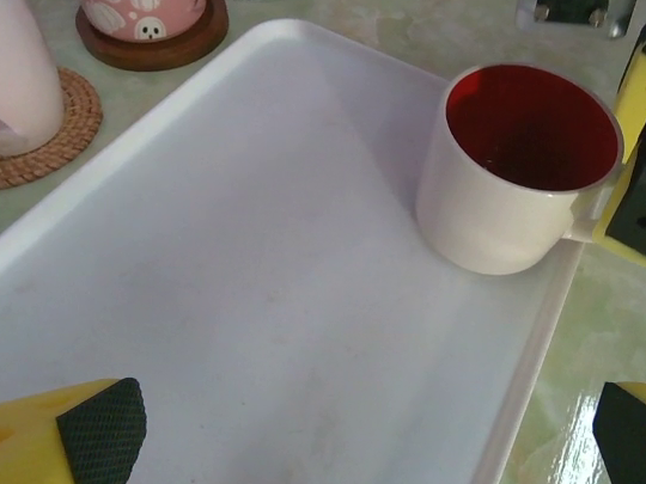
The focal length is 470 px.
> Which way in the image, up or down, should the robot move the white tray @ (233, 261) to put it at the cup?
up
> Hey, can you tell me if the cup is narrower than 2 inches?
no
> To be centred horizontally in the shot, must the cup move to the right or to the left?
left
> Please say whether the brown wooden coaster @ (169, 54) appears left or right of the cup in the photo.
left
